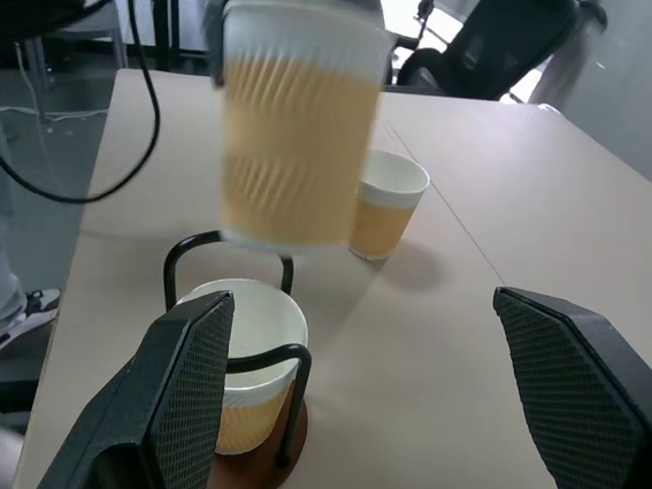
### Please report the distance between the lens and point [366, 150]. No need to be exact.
Approx. 19 cm.

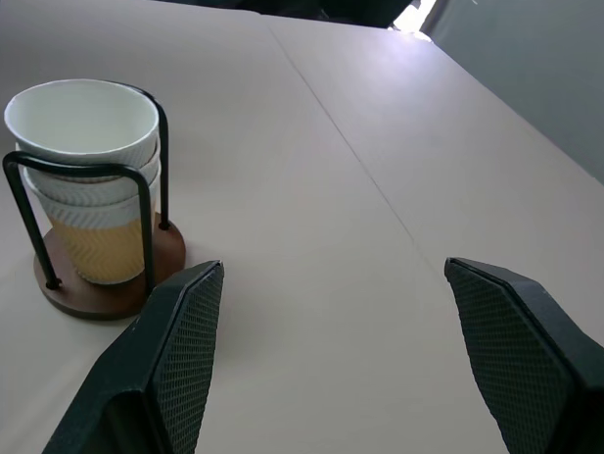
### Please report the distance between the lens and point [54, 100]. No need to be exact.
Approx. 20 cm.

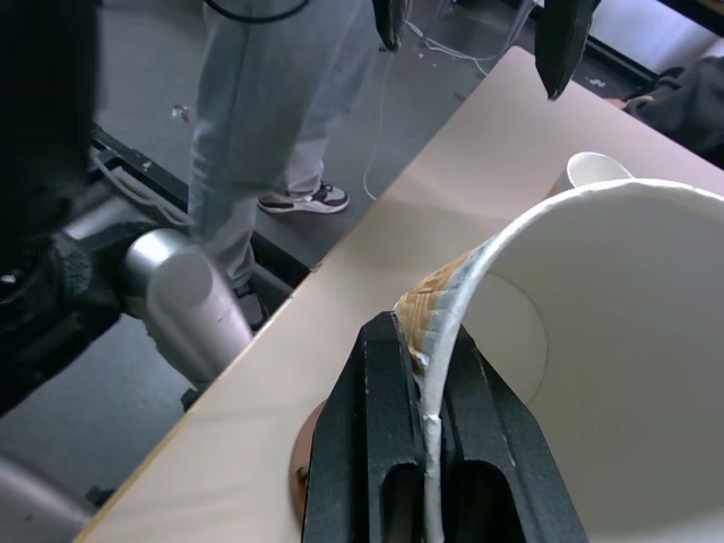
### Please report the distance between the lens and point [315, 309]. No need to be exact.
Approx. 31 cm.

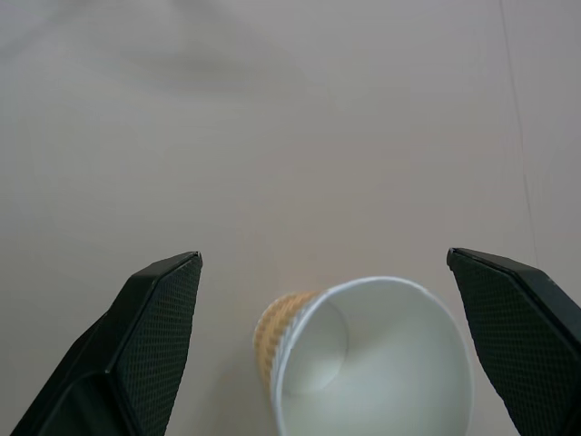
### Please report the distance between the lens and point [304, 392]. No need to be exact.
Approx. 19 cm.

